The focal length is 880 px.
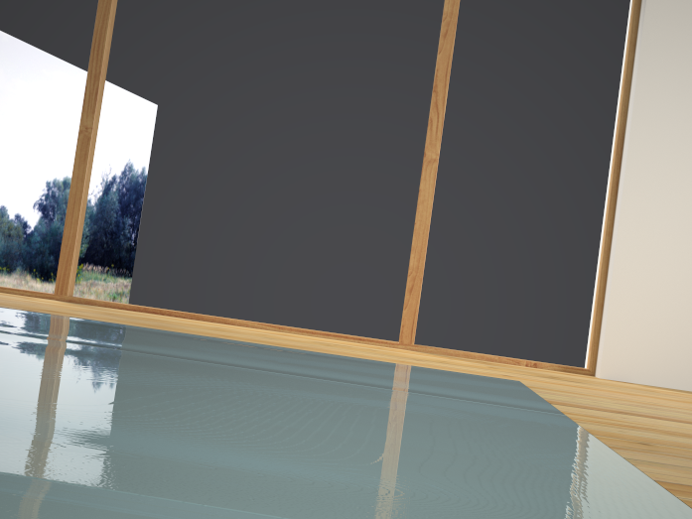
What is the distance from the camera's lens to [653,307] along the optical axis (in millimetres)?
4352

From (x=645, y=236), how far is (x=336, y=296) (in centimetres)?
160

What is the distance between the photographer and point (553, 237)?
4.56 metres

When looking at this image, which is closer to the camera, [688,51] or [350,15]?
[688,51]

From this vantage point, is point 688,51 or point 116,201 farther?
point 116,201

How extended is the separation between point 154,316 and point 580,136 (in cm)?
239

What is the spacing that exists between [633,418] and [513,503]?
1484mm

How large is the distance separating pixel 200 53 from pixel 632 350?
108 inches

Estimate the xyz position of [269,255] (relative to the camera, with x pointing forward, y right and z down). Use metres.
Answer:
(4.70, -0.41, -0.02)

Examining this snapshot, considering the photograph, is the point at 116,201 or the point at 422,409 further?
the point at 116,201

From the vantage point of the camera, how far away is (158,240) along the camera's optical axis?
476 centimetres

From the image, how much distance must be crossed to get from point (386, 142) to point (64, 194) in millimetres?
1783

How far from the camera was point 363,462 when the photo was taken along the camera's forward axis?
1162 mm

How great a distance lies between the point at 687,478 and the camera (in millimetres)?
1417

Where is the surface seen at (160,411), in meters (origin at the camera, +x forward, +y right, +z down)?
(1.37, -0.29, 0.24)

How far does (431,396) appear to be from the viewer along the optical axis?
7.27 feet

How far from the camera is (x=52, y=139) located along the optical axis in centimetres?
484

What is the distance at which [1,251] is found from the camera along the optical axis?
4.83 meters

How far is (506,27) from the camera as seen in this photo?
4653 mm

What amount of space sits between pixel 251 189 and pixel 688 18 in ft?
7.87

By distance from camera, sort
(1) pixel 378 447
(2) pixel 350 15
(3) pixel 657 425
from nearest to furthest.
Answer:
(1) pixel 378 447 < (3) pixel 657 425 < (2) pixel 350 15

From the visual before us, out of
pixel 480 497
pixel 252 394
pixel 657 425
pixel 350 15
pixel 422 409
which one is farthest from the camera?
pixel 350 15

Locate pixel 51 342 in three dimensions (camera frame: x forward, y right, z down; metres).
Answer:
(2.26, -0.76, 0.21)
